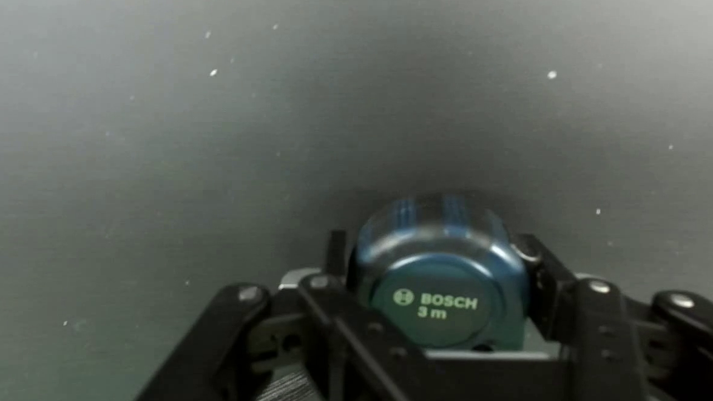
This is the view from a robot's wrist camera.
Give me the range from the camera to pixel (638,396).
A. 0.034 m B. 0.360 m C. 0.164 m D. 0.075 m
D.
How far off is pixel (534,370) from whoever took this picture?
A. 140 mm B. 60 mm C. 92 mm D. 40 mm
C.
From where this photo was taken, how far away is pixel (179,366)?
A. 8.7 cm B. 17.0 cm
A.
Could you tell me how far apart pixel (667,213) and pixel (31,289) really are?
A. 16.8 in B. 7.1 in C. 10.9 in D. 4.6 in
C.
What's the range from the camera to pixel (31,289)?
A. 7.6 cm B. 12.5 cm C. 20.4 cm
C.
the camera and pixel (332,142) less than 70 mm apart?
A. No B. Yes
A.
